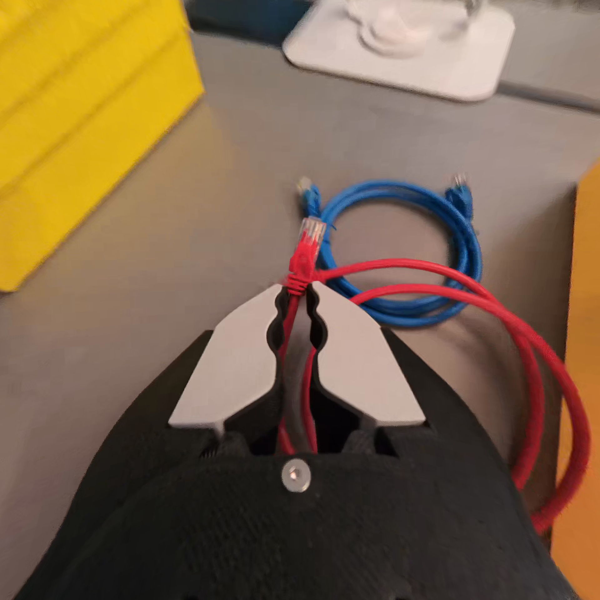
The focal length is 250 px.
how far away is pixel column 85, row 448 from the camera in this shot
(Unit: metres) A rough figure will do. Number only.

0.16

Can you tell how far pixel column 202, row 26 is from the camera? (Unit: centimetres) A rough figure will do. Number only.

33

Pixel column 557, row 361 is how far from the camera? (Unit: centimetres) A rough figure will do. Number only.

13

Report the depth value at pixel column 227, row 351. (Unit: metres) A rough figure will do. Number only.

0.09

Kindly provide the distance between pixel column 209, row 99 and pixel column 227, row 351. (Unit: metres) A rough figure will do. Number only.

0.31

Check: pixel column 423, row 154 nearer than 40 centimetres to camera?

yes

